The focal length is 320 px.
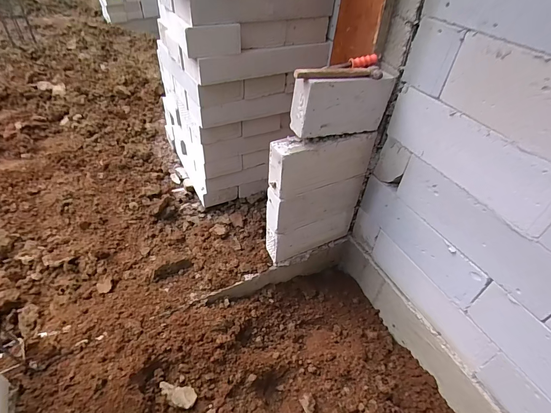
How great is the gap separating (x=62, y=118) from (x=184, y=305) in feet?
4.50

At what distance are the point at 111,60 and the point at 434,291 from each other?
2.41 m

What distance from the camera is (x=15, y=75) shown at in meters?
1.98

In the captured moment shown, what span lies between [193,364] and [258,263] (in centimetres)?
44.6

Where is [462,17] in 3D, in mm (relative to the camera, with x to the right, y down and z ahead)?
(456, -460, 775)

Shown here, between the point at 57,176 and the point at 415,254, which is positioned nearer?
the point at 415,254

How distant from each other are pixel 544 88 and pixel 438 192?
0.38 m

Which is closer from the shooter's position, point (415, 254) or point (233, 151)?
point (415, 254)

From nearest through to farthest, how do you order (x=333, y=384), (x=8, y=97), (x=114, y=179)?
(x=333, y=384) → (x=114, y=179) → (x=8, y=97)

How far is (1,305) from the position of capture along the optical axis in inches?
44.87

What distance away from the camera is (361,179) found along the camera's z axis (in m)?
1.26

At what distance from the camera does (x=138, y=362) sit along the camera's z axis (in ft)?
3.51

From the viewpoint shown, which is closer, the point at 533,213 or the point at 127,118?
the point at 533,213

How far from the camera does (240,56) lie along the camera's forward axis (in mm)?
1095

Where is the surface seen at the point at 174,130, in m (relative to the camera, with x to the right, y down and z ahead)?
(-0.530, -0.397, 1.675)

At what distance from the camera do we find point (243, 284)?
4.379ft

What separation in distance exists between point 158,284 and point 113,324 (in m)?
0.20

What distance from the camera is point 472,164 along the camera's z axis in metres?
0.88

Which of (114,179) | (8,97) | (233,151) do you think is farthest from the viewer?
(8,97)

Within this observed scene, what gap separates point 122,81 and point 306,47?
1428 millimetres

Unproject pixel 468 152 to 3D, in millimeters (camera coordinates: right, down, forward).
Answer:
(530, -149, 877)

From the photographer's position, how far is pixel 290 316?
4.558 feet

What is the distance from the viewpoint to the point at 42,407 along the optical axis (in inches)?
38.06
